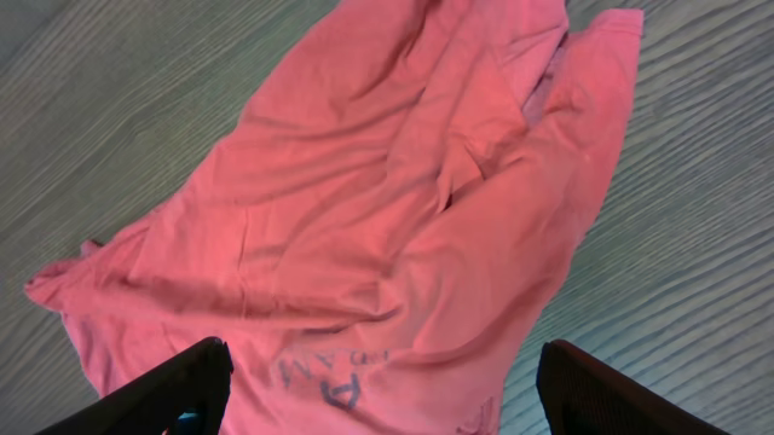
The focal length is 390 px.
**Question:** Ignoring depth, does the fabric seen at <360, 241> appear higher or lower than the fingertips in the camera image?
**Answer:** higher

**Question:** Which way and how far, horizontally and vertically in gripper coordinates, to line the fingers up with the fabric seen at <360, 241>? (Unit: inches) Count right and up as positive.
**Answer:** (-0.8, -3.5)

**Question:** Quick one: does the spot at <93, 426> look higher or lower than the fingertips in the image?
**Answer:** lower

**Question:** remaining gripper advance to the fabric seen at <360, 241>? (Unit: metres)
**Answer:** 0.228

